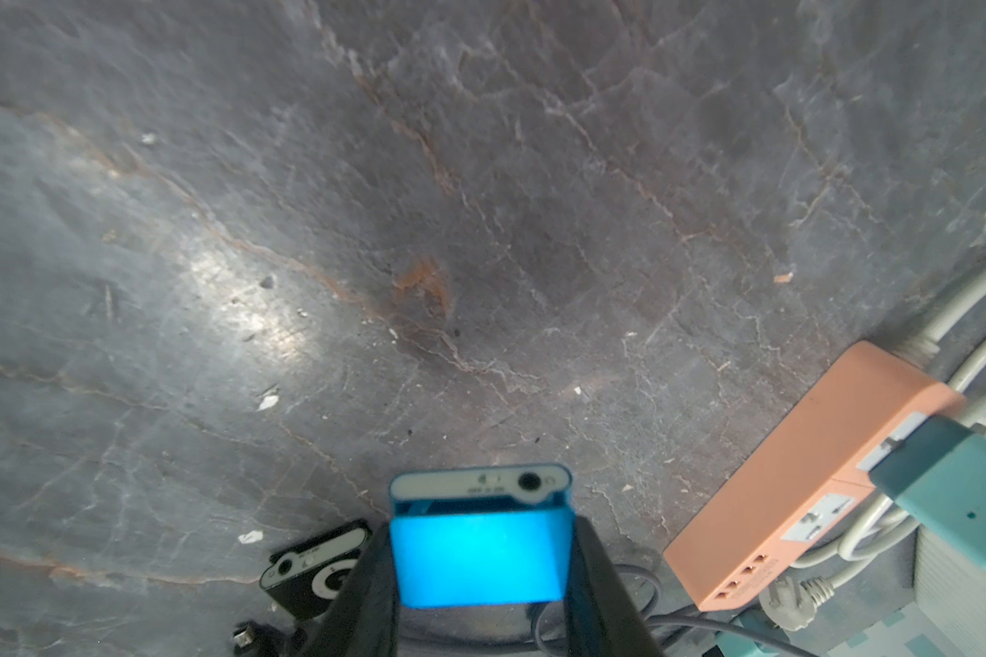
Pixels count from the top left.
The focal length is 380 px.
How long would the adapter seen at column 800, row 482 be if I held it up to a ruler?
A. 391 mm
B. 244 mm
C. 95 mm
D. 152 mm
D.
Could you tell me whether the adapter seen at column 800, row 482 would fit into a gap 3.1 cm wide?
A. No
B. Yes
A.
